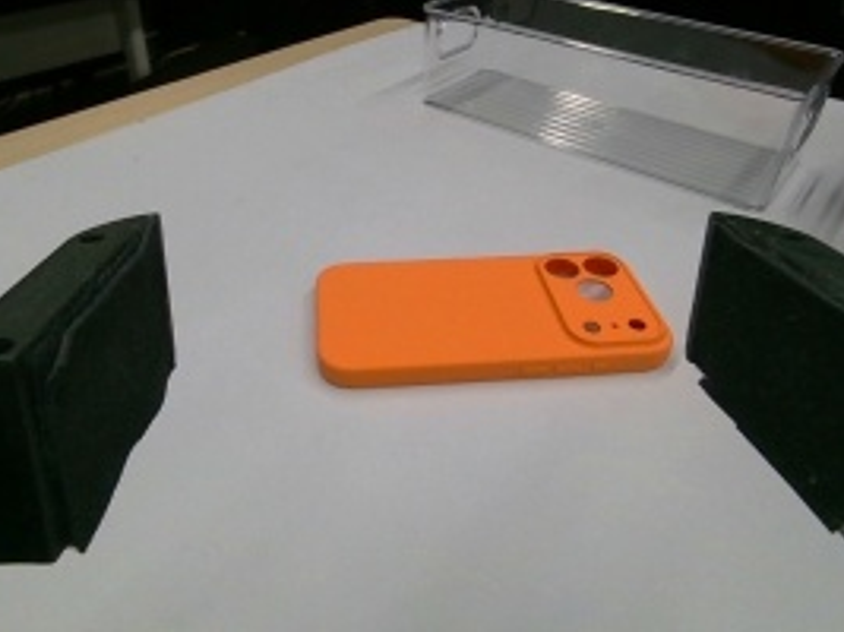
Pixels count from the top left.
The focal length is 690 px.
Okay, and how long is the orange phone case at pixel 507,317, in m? 0.151 meters end to end.
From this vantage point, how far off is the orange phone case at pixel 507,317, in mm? It's 303 millimeters away.
